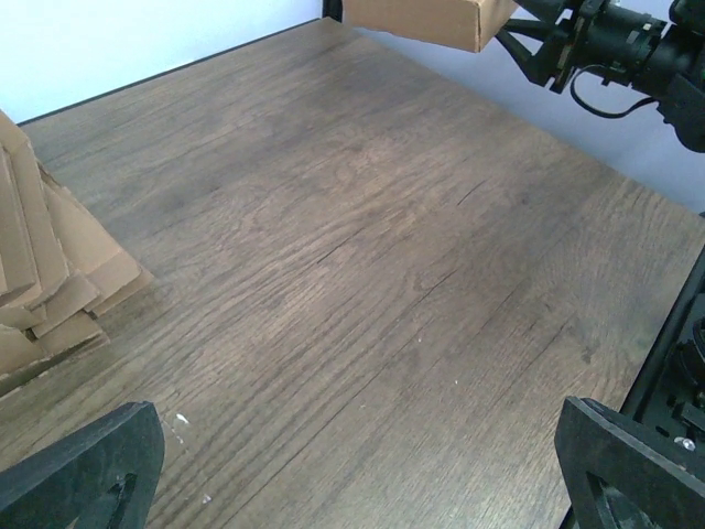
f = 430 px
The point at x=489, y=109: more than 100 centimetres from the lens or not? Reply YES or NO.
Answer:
NO.
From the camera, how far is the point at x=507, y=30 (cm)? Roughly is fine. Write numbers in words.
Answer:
Forty-seven centimetres.
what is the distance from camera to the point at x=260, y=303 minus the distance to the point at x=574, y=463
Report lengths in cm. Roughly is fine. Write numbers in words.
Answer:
Thirty-two centimetres.
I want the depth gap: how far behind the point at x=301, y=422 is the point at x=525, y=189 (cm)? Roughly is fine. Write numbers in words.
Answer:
Twenty-one centimetres.
